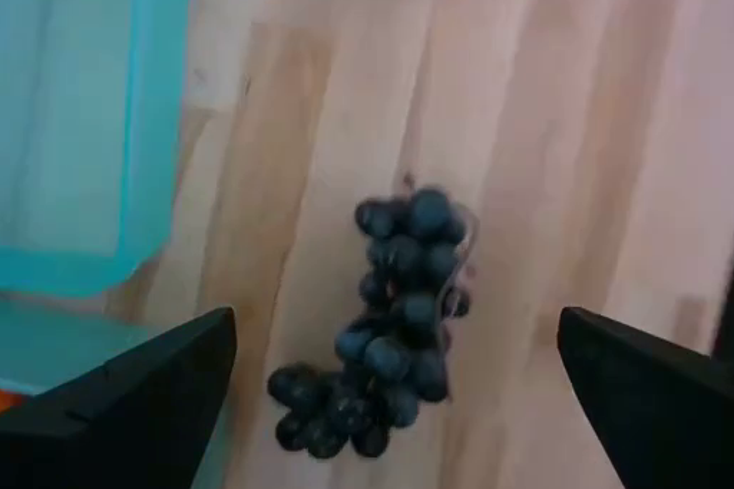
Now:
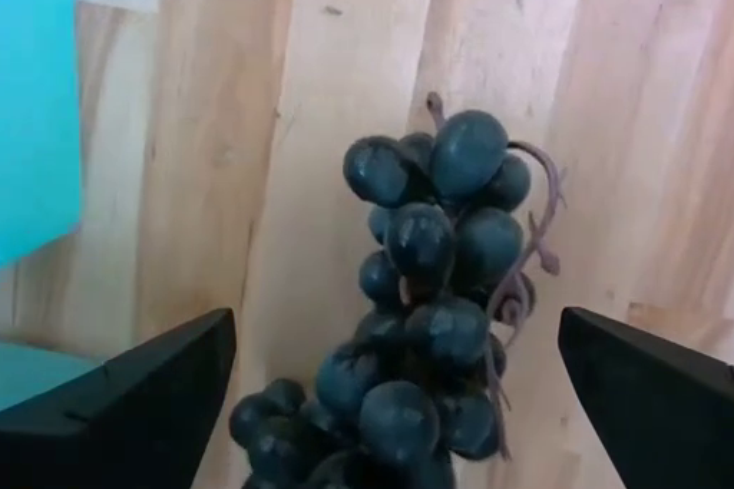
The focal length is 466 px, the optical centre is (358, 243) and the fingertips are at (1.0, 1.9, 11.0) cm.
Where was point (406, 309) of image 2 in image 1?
[389, 303]
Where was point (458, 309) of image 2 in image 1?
[421, 296]
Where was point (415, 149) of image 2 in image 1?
[397, 206]
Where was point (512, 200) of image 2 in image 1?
[453, 238]
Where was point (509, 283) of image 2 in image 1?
[451, 281]
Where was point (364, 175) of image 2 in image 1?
[367, 220]
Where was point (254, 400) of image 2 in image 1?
[285, 370]
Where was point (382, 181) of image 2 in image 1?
[378, 224]
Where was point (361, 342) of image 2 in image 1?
[362, 322]
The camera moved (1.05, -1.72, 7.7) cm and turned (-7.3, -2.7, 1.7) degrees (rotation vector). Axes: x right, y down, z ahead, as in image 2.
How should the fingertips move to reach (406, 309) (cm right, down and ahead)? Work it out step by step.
Same point in image 1: (389, 303)
Lens distortion: small
Corrected for the turn = (389, 303) rotated by (7.3, 2.7, -1.7) degrees = (412, 242)
Shift in y = 242 - 309 = -67 px
Pixels from centre = 242 - 243 = -1 px
Depth = (focal length * move down - pixels from centre * move ahead) / shift = (466 * (-1.72) - (-1) * 7.7) / (-67) = (-801.52 - (-7.7)) / (-67) = -793.82 / (-67) = 11.8 cm
Right of the camera = (x - centre x) * depth / focal length = (406 - 358) * 11.8 / 466 = 1.2 cm
Down from the camera = (y - centre y) * depth / focal length = (309 - 243) * 11.8 / 466 = 1.7 cm
From the fingertips = (right, down, depth) - fingertips = (1.2, 1.7, 11.8) - (1.0, 1.9, 11.0) = (0.2, -0.2, 0.8) cm
If I closed now, would that point be between the fingertips? maybe
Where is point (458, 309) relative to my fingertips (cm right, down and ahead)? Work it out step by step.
Same point in image 1: (421, 296)
Lens distortion: small
Corrected for the turn = (421, 296) rotated by (7.3, 2.7, -1.7) degrees = (444, 234)
Shift in y = 234 - 309 = -75 px
Pixels from centre = 234 - 243 = -9 px
Depth = (focal length * move down - pixels from centre * move ahead) / shift = (466 * (-1.72) - (-9) * 7.7) / (-75) = (-801.52 - (-69.3)) / (-75) = -732.22 / (-75) = 9.8 cm
Right of the camera = (x - centre x) * depth / focal length = (458 - 358) * 9.8 / 466 = 2.1 cm
Down from the camera = (y - centre y) * depth / focal length = (309 - 243) * 9.8 / 466 = 1.4 cm
From the fingertips = (right, down, depth) - fingertips = (2.1, 1.4, 9.8) - (1.0, 1.9, 11.0) = (1.1, -0.5, -1.2) cm
If I closed now, would that point be between the fingertips? yes
